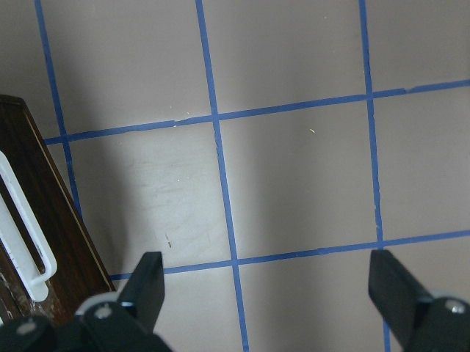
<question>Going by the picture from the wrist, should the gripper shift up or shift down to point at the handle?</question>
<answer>Down</answer>
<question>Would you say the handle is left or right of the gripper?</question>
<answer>Left</answer>
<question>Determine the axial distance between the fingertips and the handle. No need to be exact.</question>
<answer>20 centimetres</answer>
